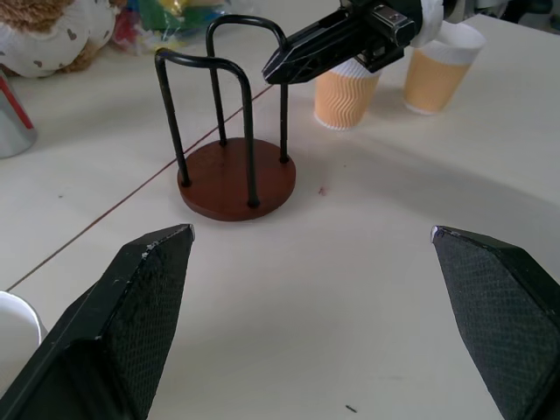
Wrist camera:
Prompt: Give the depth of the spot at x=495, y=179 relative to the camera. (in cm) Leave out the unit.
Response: 32.9

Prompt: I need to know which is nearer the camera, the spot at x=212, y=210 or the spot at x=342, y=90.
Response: spot at x=212, y=210

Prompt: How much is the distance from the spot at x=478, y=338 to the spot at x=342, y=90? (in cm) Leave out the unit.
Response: 28.2

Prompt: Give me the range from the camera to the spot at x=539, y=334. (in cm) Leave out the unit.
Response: 6.1

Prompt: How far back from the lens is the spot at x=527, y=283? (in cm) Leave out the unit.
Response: 6.5

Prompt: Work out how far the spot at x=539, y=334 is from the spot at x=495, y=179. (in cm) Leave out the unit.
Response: 31.8

